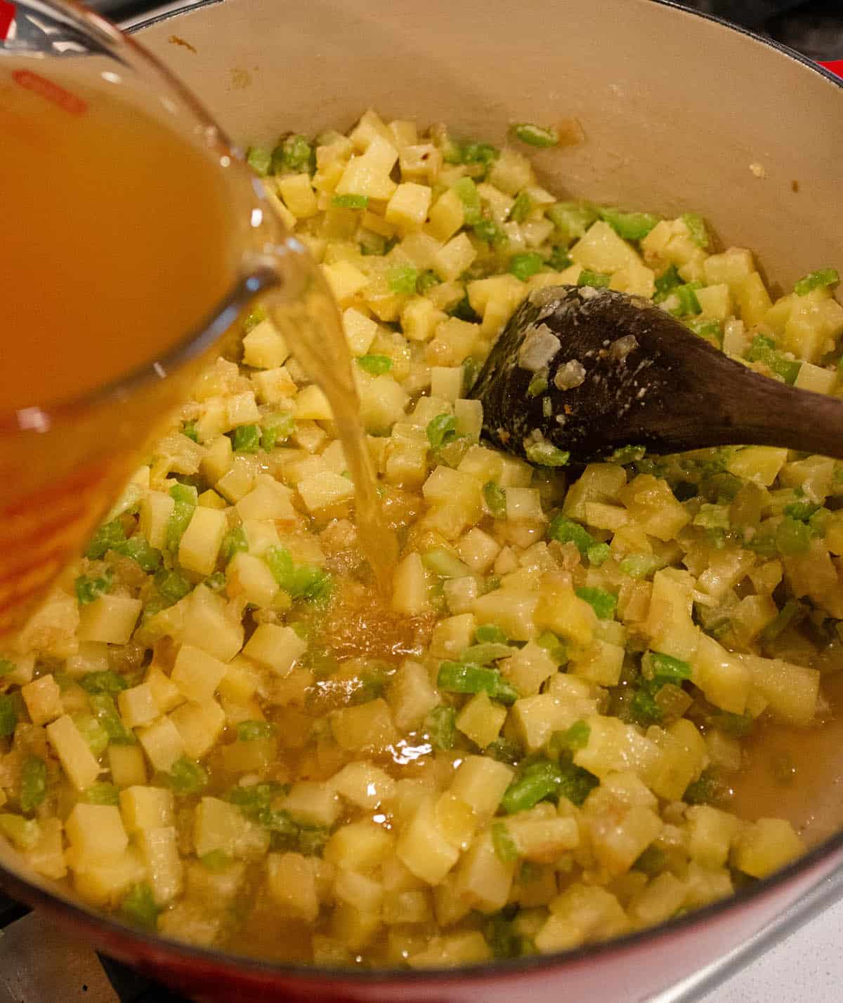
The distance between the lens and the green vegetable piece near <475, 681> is 16.5 inches.
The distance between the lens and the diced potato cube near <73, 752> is 16.0 inches.
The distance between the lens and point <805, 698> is 16.6 inches.
